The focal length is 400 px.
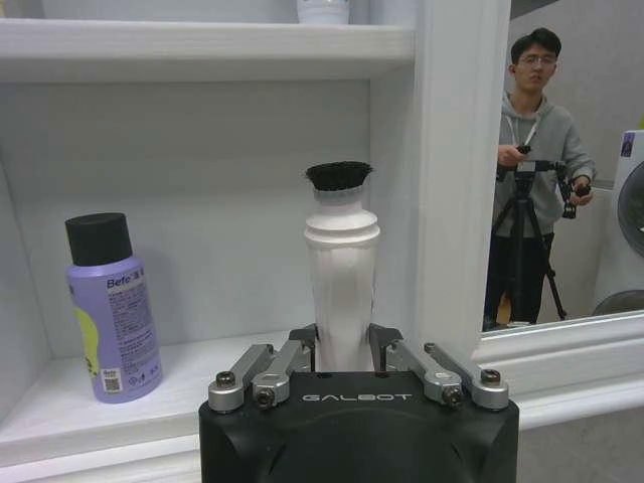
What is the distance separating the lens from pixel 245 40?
0.21 meters

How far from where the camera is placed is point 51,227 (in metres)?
0.29

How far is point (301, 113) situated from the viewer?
0.958ft

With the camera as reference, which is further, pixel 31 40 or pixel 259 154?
pixel 259 154

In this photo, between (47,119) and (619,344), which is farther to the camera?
(619,344)

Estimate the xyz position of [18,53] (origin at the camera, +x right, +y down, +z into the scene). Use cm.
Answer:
(-15.0, -9.5, 19.4)

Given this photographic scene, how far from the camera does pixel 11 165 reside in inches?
10.41

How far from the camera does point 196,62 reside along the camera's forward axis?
0.22m

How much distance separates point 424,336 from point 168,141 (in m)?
0.22

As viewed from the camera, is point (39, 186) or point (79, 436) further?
point (39, 186)

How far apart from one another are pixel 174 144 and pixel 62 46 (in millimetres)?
93

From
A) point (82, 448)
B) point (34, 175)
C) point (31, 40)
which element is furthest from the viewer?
point (34, 175)

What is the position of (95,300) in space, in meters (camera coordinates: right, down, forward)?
(-0.141, 0.033, 0.243)

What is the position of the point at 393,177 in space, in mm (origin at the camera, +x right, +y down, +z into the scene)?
(47, -46, 265)

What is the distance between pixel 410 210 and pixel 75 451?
25.5 centimetres

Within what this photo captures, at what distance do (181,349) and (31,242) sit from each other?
0.14 meters

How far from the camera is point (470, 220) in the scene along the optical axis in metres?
0.24

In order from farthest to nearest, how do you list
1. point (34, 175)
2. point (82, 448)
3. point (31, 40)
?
point (34, 175) > point (82, 448) > point (31, 40)

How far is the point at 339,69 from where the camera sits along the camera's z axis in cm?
25.6

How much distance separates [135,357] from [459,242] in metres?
0.22

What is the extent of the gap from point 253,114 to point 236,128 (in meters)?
0.01

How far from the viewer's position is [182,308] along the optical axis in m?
0.33

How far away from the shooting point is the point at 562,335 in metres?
0.28
